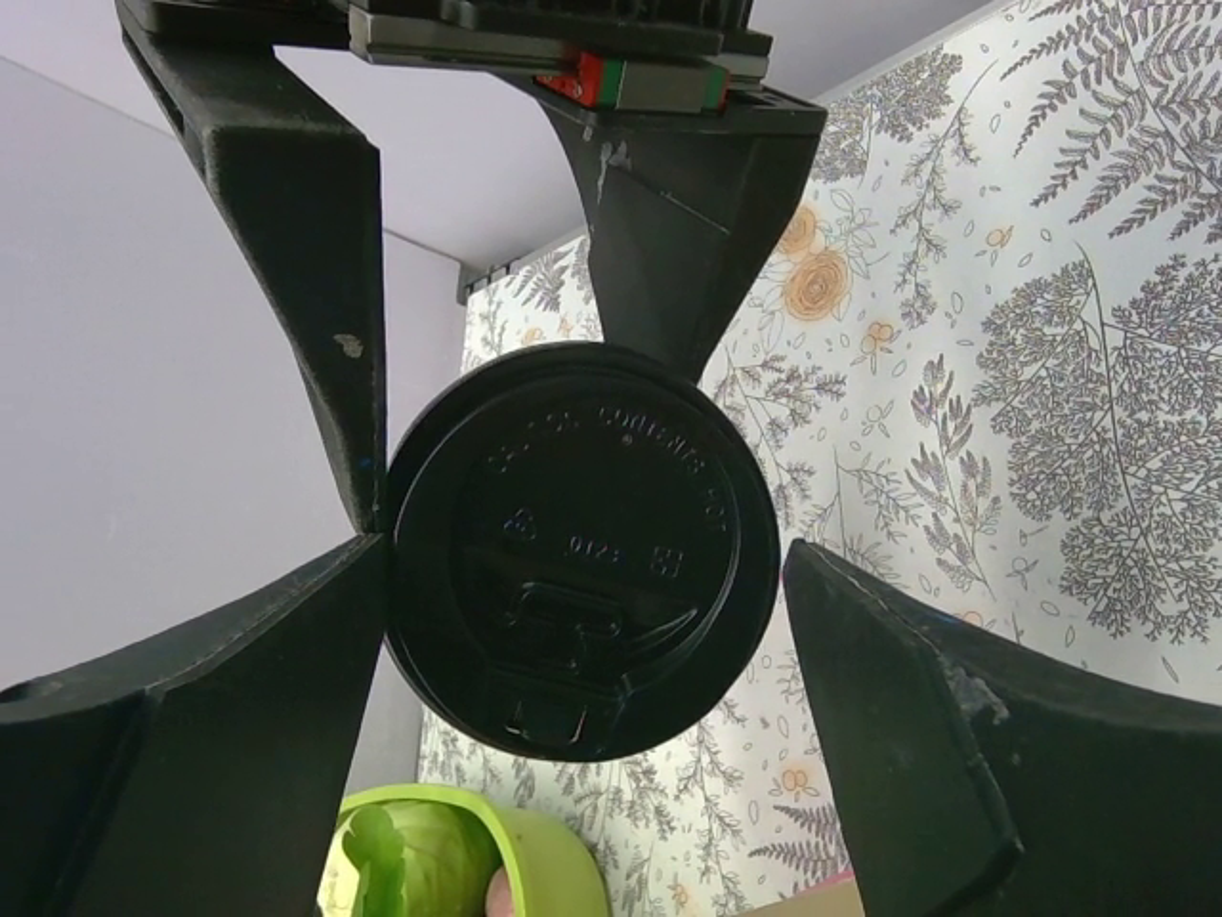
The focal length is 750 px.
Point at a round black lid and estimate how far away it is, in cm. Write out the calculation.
Location: (587, 545)
Opposite edges: (582, 759), (587, 345)
Apparent span = sqrt((587 - 582)^2 + (759 - 345)^2) = 414 px
Actual span: about 8.5 cm
Depth = focal length * actual span / apparent span = 750 * 8.5 / 414 = 15.4 cm
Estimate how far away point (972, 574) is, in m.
0.32
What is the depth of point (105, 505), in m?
0.50
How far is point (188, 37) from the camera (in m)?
0.13
